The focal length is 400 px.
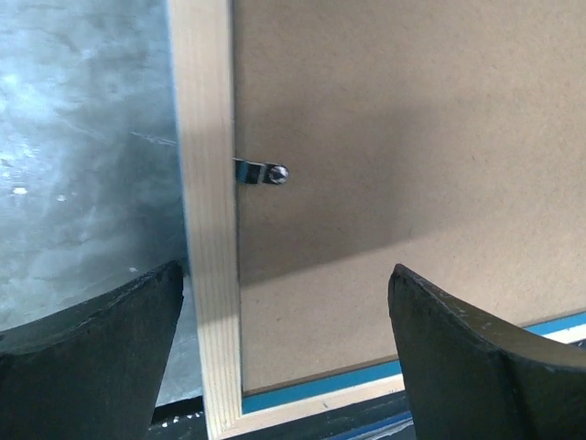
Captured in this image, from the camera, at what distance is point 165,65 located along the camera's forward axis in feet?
0.384

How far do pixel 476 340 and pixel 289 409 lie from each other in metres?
0.151

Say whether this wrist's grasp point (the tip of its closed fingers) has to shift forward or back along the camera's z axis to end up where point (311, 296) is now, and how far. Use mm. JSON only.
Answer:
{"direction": "forward", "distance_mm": 27}

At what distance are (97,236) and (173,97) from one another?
0.181 ft

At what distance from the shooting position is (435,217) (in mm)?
173

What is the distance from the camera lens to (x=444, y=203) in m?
0.171

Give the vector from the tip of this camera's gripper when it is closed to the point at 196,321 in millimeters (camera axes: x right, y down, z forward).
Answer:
(-35, 22, 7)

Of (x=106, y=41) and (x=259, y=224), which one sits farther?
(x=259, y=224)

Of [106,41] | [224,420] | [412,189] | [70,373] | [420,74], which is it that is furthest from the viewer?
[224,420]

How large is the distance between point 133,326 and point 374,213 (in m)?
0.100

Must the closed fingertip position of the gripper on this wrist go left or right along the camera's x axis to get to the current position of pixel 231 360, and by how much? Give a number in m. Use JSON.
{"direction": "left", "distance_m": 0.024}

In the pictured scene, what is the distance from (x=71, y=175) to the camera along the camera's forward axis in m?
0.124

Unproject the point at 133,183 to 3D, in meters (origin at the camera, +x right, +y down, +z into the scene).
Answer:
(-0.053, -0.012, 0.131)

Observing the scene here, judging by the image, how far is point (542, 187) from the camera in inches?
7.17

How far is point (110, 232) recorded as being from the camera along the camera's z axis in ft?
0.450

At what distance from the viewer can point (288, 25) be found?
118mm

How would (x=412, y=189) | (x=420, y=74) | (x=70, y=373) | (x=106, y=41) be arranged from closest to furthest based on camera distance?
1. (x=70, y=373)
2. (x=106, y=41)
3. (x=420, y=74)
4. (x=412, y=189)

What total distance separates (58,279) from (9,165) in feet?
0.142

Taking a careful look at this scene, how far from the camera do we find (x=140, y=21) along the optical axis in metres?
0.110

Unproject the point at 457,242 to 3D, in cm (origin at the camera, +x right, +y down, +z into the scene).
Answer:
(7.8, 1.1, 18.5)

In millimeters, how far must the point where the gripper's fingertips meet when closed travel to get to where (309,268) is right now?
21

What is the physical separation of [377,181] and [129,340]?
103 millimetres

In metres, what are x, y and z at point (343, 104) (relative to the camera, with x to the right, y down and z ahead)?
(0.018, -0.039, 0.135)

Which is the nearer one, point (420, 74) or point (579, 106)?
point (420, 74)

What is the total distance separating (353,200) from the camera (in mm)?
157

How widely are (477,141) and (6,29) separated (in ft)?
0.525

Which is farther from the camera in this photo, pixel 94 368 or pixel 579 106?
pixel 579 106
